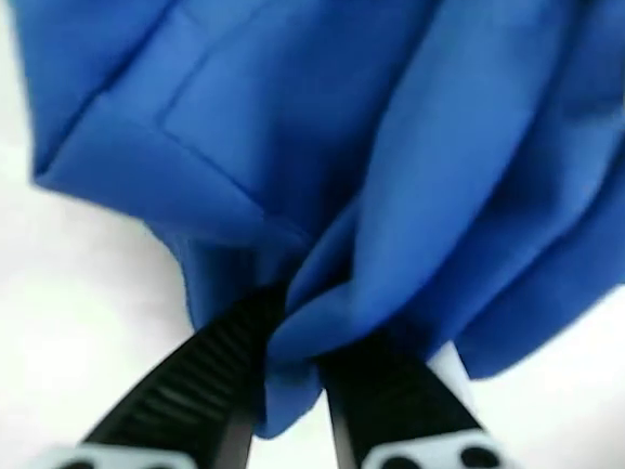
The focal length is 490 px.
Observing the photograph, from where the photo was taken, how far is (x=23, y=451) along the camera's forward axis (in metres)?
0.193

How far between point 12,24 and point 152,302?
0.266 feet

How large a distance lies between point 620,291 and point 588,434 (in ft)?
0.278

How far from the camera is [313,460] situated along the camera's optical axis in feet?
0.680

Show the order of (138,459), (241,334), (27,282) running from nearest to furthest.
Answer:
(138,459) < (241,334) < (27,282)

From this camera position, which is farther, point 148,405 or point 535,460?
point 535,460

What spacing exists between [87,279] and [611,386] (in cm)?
18.8

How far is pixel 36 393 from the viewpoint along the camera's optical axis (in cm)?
17.1

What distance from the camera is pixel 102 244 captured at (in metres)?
0.132

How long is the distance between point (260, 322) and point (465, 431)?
1.97 inches

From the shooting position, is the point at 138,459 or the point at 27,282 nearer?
the point at 138,459

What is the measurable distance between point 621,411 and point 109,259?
0.199m

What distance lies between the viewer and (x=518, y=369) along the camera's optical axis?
0.176 meters

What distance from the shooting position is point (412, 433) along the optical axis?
8.3 cm

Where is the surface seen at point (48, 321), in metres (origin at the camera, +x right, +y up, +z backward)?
(-0.079, -0.026, -0.149)

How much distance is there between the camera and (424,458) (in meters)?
0.075

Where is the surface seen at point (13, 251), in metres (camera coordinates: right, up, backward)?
(-0.080, -0.005, -0.132)

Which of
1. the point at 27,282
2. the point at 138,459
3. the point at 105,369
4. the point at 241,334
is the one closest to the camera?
the point at 138,459

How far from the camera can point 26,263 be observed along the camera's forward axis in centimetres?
13.5

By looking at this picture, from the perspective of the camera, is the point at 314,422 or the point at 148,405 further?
the point at 314,422

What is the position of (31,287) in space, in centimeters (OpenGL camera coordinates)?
(-7.9, -1.5, -14.0)

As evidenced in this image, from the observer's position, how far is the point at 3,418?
0.179 metres
